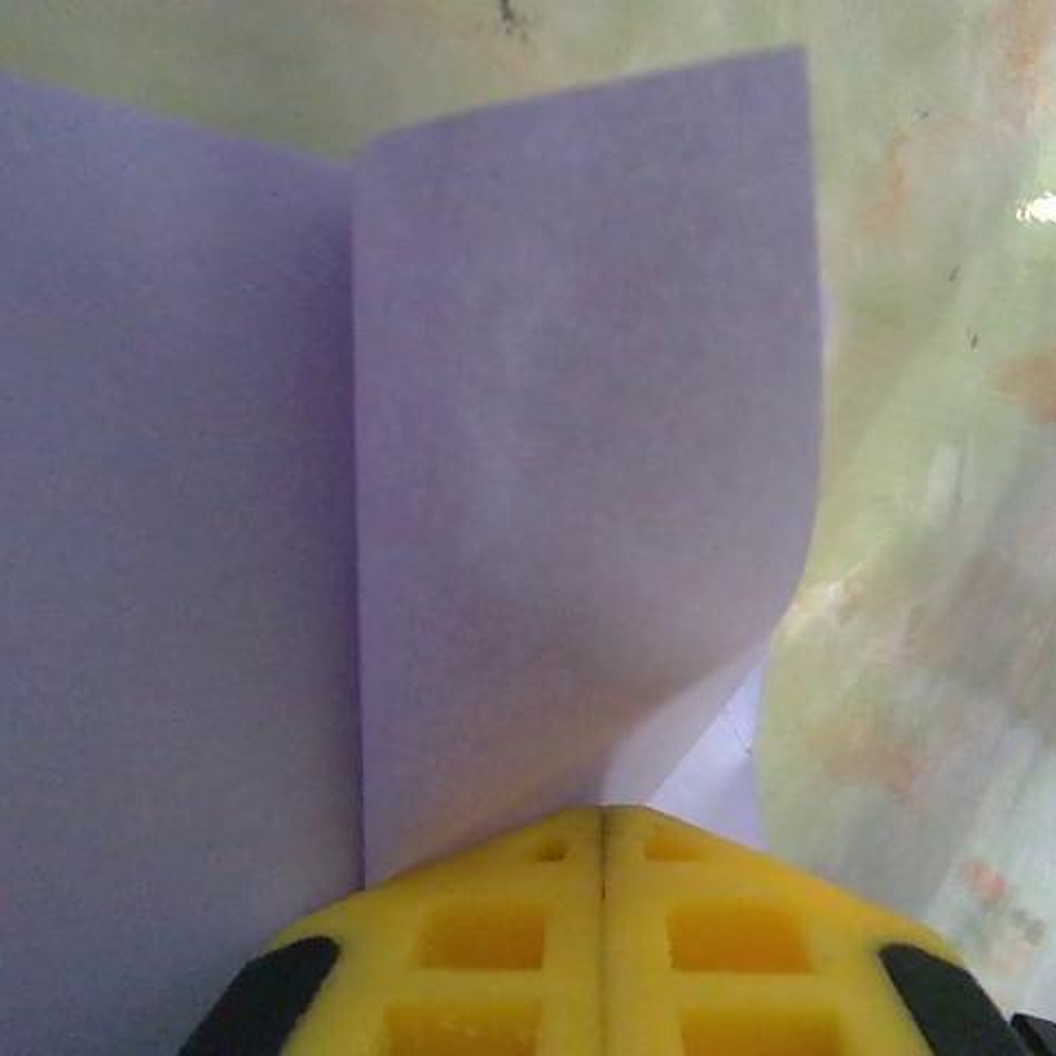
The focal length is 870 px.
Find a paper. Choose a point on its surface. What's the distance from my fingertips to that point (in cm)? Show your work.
Where the fingertips would meet: pixel (604, 797), depth ~ 9.5 cm
Paper: pixel (573, 421), depth ~ 7.9 cm
Ahead = object depth - fingertip depth = 7.9 - 9.5 = -1.6 cm
Right of the fingertips ~ -0.3 cm
Down from the fingertips ~ -4.0 cm
Total distance = sqrt(ahead**2 + right**2 + down**2) = sqrt((-1.6)**2 + (-0.3)**2 + (-4.0)**2) = 4.3 cm
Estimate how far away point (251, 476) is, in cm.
5.8
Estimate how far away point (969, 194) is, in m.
0.130
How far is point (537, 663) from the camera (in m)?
0.081
